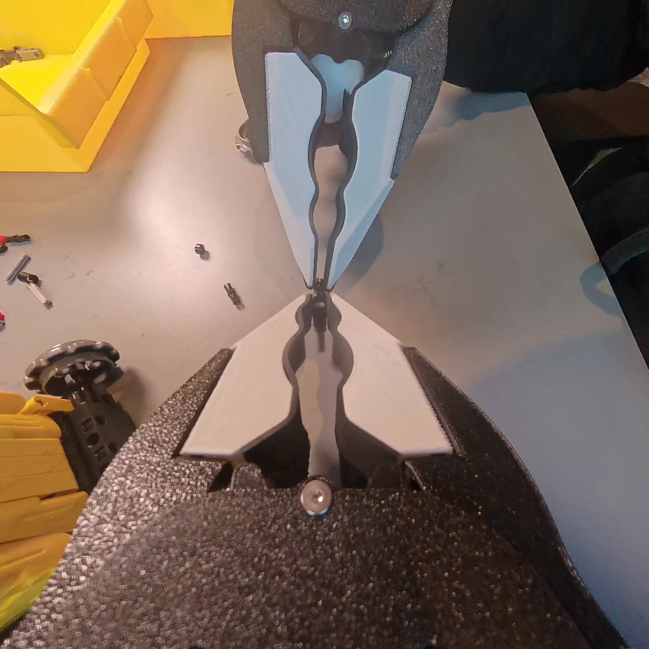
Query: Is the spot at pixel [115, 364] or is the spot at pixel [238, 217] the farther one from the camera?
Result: the spot at pixel [238, 217]
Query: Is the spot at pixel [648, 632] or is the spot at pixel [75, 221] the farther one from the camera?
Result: the spot at pixel [75, 221]
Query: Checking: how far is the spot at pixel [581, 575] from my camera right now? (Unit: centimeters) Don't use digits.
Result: twelve centimetres
